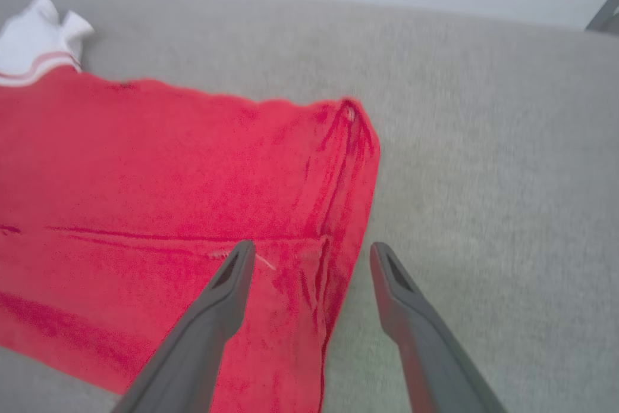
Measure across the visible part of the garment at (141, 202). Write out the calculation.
Physical size ≈ 22.1 cm
Edges: (110, 390), (162, 83)
Size in the image = √((162 - 110)² + (390 - 83)²) = 311 px
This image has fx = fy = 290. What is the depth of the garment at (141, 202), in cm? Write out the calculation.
Depth = focal length · physical size / size in the image = 290 · 22.1 / 311 = 20.6 cm
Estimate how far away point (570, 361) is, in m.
0.152
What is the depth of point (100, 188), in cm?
21.0
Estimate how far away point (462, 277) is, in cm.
16.8
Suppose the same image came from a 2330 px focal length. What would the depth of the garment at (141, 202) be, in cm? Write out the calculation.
Depth = focal length · physical size / size in the image = 2330 · 22.1 / 311 = 165.6 cm
